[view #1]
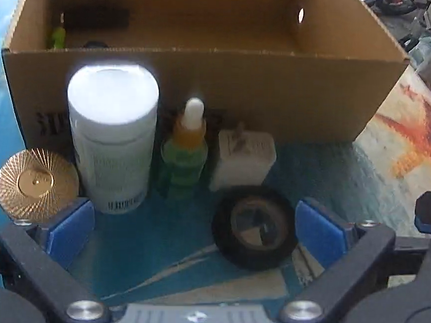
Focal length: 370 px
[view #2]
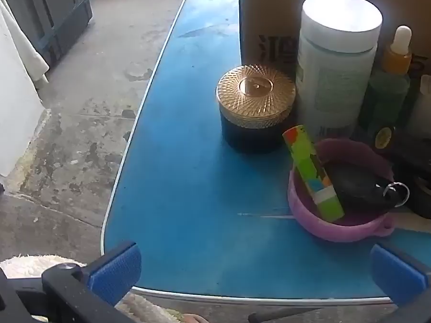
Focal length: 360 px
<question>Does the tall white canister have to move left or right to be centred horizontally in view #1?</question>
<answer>right</answer>
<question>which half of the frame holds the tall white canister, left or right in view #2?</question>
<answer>right</answer>
